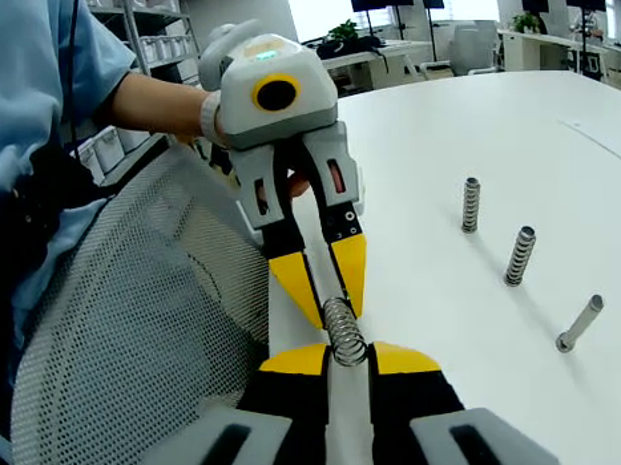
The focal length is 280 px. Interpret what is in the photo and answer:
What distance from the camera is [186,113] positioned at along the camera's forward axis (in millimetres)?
259

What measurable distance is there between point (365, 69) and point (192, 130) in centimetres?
285.9

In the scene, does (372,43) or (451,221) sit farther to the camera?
(372,43)

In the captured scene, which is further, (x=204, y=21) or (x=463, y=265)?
(x=204, y=21)

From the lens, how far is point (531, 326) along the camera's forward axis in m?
0.161

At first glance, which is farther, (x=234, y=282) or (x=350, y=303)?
(x=234, y=282)

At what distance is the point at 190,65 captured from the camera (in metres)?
2.905

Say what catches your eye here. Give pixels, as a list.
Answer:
- mesh chair (134, 324)

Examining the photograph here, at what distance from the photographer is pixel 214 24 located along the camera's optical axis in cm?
337.5

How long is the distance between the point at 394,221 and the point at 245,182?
183 mm

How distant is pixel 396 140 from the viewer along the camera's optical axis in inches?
17.79

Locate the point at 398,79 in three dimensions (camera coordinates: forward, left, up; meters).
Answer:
(2.295, -0.805, 1.472)

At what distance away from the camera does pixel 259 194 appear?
18.6cm

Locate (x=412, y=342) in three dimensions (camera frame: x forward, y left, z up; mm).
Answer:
(195, -76, -87)

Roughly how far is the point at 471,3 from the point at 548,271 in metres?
5.365

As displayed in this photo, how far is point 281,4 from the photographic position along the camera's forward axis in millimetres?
3245

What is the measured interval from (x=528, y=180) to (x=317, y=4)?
453.9 cm

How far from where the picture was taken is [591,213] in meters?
0.201
